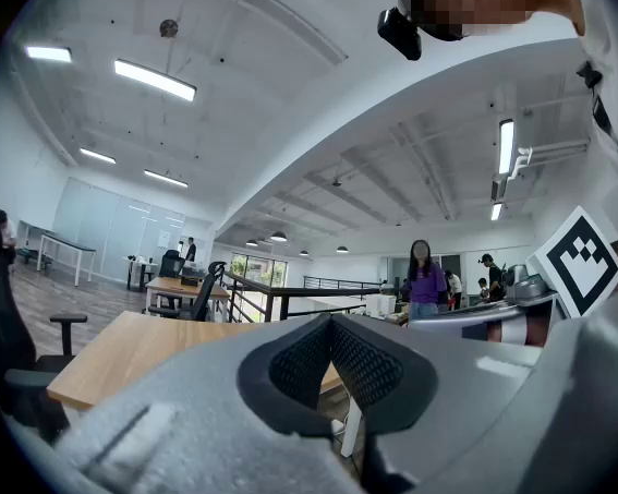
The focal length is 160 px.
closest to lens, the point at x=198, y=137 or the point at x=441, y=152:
the point at x=441, y=152
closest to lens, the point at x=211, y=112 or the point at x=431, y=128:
the point at x=431, y=128
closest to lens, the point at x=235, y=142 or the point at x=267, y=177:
the point at x=267, y=177
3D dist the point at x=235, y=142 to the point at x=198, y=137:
0.91 meters
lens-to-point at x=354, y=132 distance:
0.98 meters
